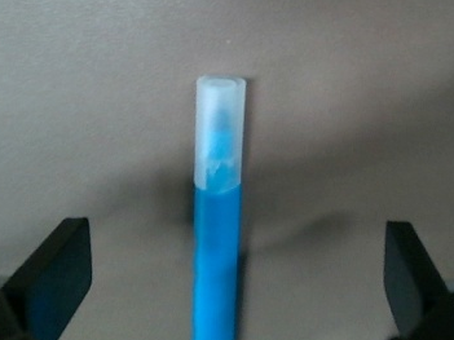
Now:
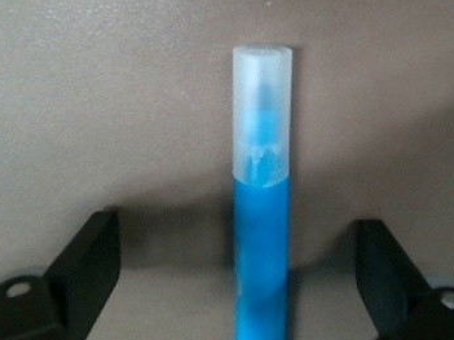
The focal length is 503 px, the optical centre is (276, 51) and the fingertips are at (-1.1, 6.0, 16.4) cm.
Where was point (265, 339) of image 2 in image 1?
[216, 309]
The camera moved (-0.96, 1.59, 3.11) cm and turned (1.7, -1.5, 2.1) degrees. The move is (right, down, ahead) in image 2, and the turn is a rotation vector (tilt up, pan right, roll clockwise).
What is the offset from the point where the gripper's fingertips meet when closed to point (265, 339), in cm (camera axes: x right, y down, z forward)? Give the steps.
Match in image 1: (216, 309)
Lens distortion: small
Corrected for the turn = (216, 309) rotated by (-1.7, 1.5, -2.1) degrees = (238, 329)
Disparity in x = 238 - 265 = -27 px
Pixels from centre = 238 - 276 = -38 px
Depth = (focal length · move right - pixels from centre · move ahead) / disparity = (503 · (-0.96) - (-38) · 3.11) / (-27) = (-482.88 - (-118.18)) / (-27) = -364.7 / (-27) = 13.5 cm
Right of the camera = (x - centre x) · depth / focal length = (265 - 276) · 13.5 / 503 = -0.3 cm
Down from the camera = (y - centre y) · depth / focal length = (339 - 51) · 13.5 / 503 = 7.7 cm
From the fingertips = (right, down, depth) - fingertips = (-0.3, 7.7, 13.5) - (-1.1, 6.0, 16.4) = (0.8, 1.7, -2.9) cm
Between the fingers? maybe
